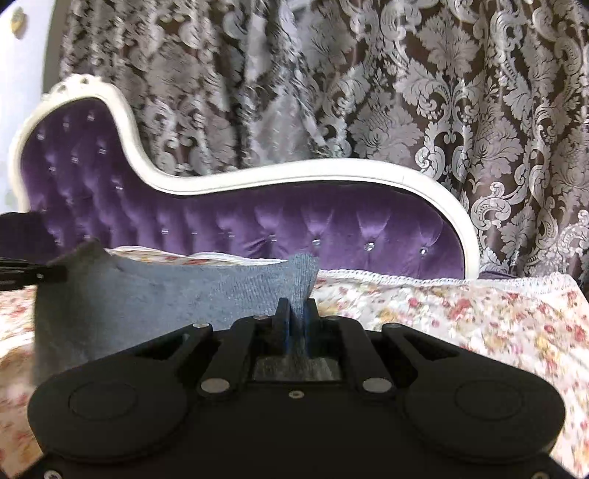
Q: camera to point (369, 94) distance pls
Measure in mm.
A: approximately 426 millimetres
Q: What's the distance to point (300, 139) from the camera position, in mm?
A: approximately 480 millimetres
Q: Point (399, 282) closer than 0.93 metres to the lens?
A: yes
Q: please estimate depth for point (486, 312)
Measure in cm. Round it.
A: approximately 33 centimetres
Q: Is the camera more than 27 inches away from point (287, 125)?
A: no
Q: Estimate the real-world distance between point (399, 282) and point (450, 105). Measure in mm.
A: approximately 324 millimetres
